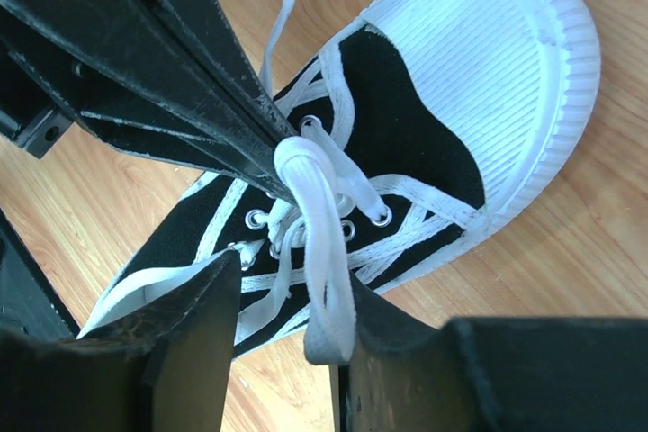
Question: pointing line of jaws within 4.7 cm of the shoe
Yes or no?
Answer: no

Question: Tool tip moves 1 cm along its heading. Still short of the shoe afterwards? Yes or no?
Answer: yes

